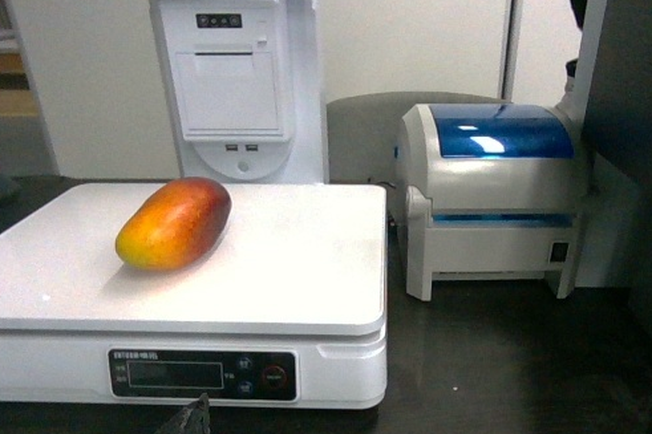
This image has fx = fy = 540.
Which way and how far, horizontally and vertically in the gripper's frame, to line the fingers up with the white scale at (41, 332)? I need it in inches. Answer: left 9.5 inches and down 5.5 inches
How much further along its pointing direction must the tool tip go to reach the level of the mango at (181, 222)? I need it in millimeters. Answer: ~297 millimeters
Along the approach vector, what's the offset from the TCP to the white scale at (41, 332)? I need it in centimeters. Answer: ~22.8 centimeters
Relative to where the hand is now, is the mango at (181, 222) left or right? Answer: left
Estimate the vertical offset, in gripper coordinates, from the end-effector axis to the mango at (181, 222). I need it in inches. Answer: down 3.3 inches
